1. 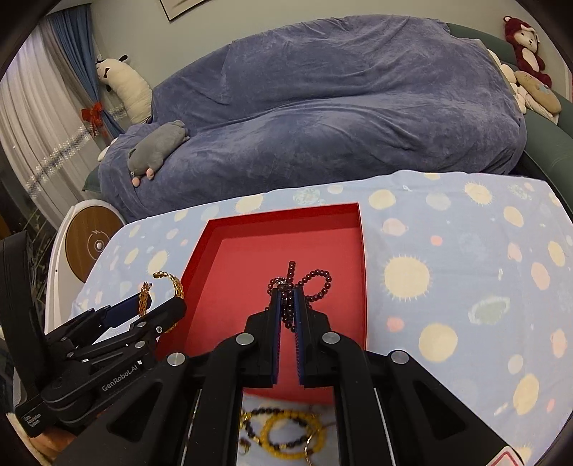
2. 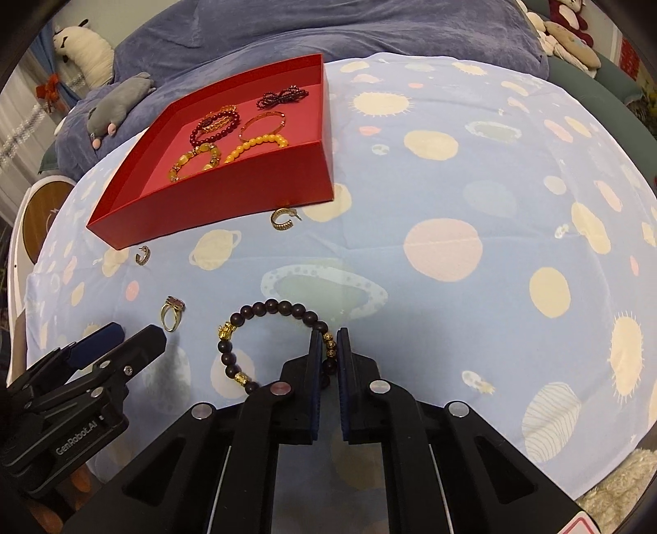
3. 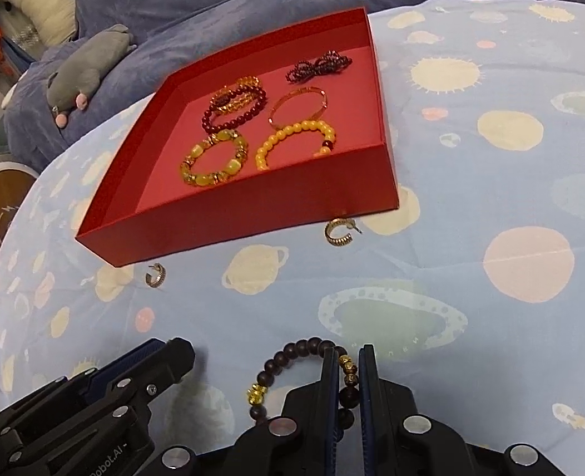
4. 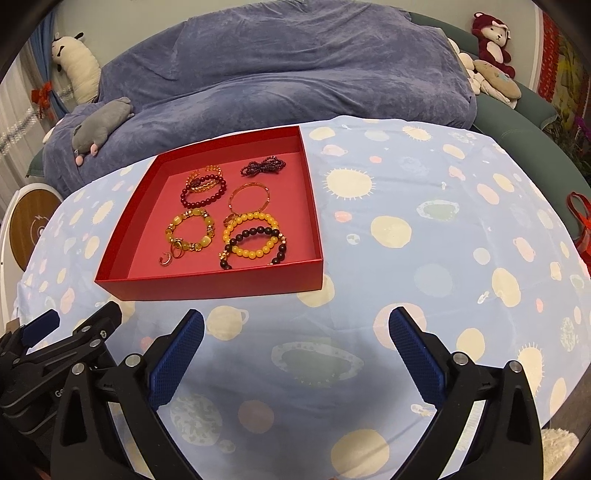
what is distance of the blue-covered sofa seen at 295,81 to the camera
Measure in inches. 29.2
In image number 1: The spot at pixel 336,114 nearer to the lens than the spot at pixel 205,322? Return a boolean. false
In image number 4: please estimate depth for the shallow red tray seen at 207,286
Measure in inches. 7.3
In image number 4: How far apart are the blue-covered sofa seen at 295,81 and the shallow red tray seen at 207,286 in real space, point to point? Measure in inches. 35.4
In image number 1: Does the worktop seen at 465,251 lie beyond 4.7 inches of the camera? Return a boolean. true
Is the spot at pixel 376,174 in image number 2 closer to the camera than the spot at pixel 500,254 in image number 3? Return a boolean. false
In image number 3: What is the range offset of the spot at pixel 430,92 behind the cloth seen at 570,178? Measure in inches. 3.5
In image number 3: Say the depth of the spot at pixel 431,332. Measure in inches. 5.7
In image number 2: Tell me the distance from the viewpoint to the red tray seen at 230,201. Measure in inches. 6.4
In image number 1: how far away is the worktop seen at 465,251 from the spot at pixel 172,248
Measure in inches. 20.6
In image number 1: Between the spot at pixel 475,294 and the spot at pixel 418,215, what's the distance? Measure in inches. 5.9
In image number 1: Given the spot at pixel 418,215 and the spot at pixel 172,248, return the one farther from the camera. spot at pixel 172,248
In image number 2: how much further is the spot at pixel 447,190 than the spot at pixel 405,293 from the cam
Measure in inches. 1.0
